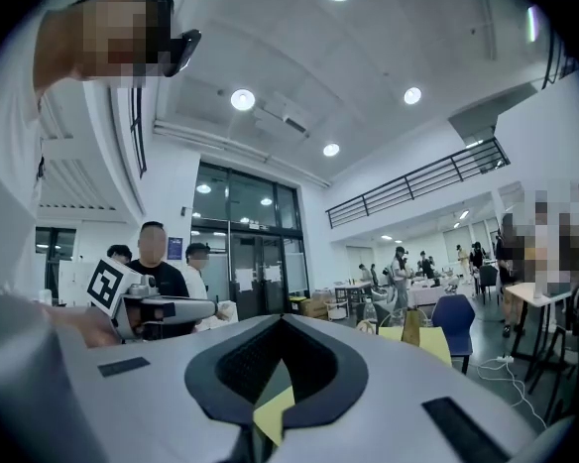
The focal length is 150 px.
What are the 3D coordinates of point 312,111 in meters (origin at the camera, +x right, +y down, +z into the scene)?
(0.666, -3.379, 3.620)

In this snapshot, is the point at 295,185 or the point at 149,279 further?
the point at 295,185

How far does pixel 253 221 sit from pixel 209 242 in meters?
1.33

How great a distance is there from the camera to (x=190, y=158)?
3.12 m

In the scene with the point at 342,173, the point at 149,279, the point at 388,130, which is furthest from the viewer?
the point at 342,173

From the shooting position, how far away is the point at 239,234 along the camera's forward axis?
3.73 metres

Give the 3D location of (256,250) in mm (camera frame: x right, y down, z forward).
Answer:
(-883, 498, 3898)

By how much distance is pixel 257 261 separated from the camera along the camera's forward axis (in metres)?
3.82

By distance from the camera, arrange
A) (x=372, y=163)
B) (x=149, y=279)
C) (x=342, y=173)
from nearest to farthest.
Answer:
(x=149, y=279) < (x=372, y=163) < (x=342, y=173)

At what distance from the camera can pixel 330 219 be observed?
5.78 m

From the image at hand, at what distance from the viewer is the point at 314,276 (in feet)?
14.79

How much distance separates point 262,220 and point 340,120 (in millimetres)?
3849

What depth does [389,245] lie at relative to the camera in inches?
271.30

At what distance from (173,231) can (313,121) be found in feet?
15.21

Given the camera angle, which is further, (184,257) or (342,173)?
(342,173)

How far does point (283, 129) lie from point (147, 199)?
12.250 ft

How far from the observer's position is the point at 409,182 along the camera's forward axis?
371.5 centimetres

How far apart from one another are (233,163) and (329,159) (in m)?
3.37

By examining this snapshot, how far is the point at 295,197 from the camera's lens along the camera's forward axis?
542.3cm

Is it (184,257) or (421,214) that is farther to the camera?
(421,214)

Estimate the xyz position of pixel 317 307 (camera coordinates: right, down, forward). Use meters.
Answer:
(0.738, 1.957, 3.548)

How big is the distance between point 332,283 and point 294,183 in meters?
3.71

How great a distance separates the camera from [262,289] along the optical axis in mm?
3657
